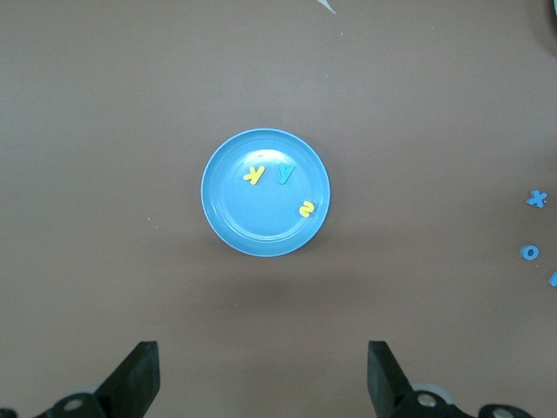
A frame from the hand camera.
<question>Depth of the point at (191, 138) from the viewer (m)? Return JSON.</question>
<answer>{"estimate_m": 0.561}</answer>
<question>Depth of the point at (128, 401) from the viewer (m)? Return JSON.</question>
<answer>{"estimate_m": 0.122}</answer>
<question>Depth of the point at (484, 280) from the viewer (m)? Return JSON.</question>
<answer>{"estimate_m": 0.577}</answer>
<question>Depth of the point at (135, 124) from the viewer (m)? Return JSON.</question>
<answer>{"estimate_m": 0.561}</answer>
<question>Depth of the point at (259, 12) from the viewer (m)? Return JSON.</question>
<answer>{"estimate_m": 0.532}</answer>
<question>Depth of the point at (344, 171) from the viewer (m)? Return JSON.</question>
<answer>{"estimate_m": 0.561}</answer>
